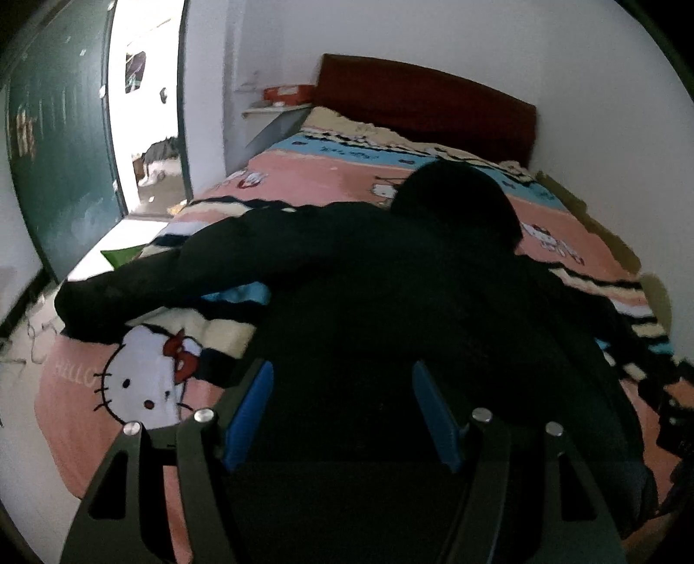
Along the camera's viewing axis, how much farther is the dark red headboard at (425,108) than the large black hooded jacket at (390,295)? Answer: The depth of the dark red headboard at (425,108) exceeds that of the large black hooded jacket at (390,295) by 964 millimetres.
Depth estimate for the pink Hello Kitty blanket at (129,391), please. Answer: The scene depth at the pink Hello Kitty blanket at (129,391) is 205 millimetres.
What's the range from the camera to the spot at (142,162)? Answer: The camera is separated from the spot at (142,162) by 1838 millimetres.
